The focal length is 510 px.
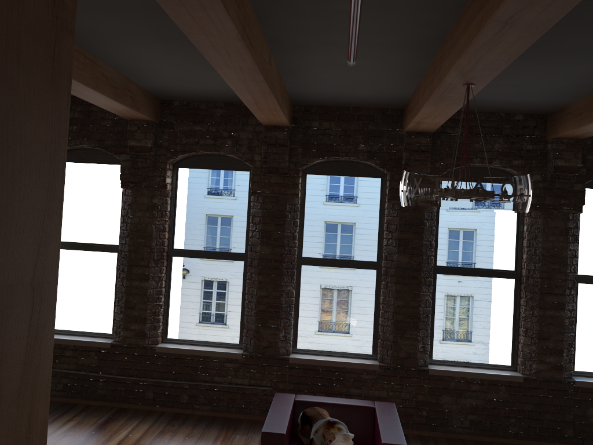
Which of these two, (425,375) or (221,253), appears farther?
(221,253)

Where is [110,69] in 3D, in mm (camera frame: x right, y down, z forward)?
(-1600, -1113, 4408)

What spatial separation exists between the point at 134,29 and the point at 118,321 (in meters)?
3.48

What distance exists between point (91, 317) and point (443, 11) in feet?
16.3

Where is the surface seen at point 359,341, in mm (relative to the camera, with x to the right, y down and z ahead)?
(692, 1556, 5595)

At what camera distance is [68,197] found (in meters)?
5.95

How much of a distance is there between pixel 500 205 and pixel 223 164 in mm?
3485

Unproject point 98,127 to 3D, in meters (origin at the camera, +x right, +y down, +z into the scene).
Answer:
(-2.20, -0.79, 5.70)

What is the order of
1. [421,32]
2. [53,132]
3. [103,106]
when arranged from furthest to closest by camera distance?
[103,106], [421,32], [53,132]

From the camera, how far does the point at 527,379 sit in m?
5.27

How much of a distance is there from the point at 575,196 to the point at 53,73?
17.7 ft

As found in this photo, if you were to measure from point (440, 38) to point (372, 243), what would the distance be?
282 centimetres

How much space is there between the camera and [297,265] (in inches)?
223

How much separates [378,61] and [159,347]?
12.5ft

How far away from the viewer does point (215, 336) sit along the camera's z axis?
18.8 feet

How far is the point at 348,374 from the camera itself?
17.8 feet

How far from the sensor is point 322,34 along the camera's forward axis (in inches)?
130

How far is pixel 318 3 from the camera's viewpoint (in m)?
2.83

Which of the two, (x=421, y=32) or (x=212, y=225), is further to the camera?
(x=212, y=225)

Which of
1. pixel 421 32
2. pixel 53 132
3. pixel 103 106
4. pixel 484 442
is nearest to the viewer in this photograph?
pixel 53 132

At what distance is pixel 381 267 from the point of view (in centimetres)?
559

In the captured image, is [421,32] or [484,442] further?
[484,442]

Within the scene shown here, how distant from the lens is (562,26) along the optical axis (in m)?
2.96
